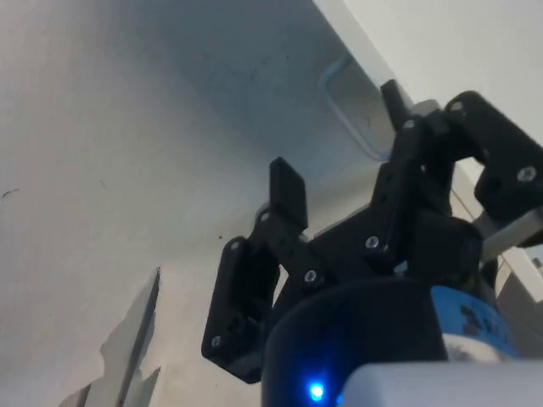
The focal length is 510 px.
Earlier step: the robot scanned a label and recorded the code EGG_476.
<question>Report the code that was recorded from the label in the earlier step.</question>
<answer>The code recorded from the label was EGG_476.</answer>
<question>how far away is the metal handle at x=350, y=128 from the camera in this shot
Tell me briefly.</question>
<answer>About 52.6 centimetres.</answer>
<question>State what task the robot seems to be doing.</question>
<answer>The robot seems to be reaching toward a handle, perhaps to open or close what it is attached to.</answer>
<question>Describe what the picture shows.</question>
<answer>A black jointed gripper with a glowing blue light is held in front of a pale surface that has a thin handle near a white edge.</answer>
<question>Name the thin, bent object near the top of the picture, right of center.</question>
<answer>A pale, U-shaped handle</answer>
